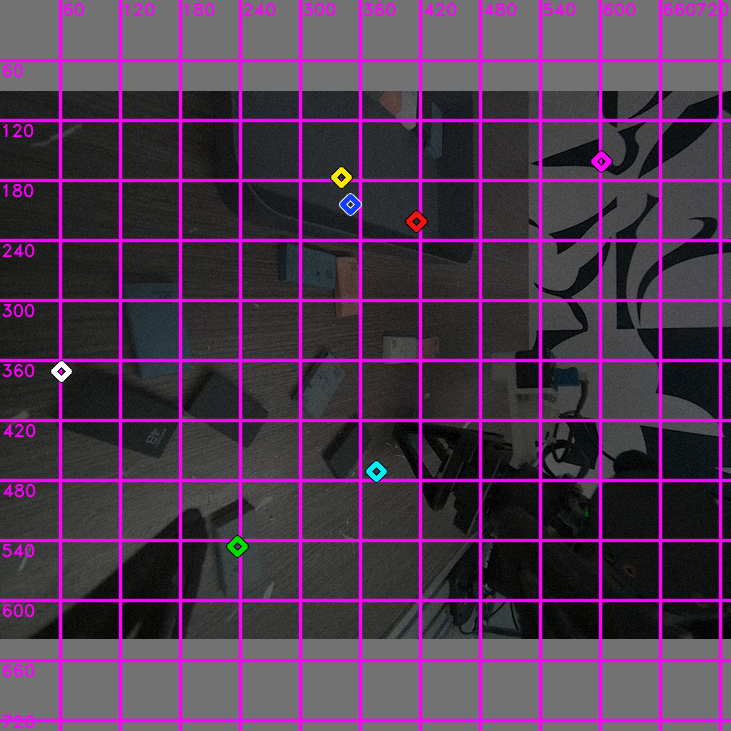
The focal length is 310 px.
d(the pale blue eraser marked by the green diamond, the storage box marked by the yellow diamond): 264 millimeters
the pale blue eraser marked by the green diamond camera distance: 188 millimeters
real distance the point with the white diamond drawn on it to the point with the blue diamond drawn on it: 220 millimeters
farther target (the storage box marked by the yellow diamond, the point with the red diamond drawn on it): The point with the red diamond drawn on it
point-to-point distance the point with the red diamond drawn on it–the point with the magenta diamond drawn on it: 508 millimeters
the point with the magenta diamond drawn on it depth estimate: 586 millimeters
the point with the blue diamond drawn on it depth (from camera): 255 millimeters
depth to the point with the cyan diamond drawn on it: 300 millimeters
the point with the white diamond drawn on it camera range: 130 millimeters
